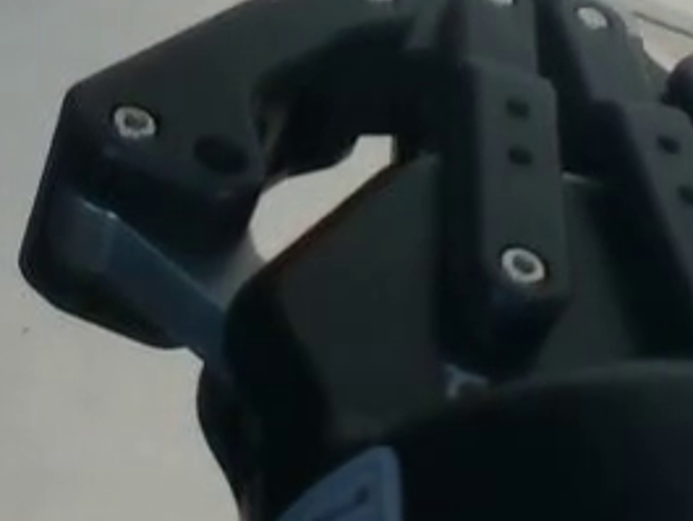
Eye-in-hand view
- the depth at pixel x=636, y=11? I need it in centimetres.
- It's 41.8 centimetres away.
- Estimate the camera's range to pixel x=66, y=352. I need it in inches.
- About 21.3 inches.
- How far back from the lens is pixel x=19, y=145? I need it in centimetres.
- 47.4 centimetres.
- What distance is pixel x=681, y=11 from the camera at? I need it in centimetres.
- It's about 42.0 centimetres away.
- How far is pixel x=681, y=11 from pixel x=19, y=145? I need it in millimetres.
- I get 197 millimetres.
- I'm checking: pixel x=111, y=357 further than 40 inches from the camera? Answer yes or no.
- no
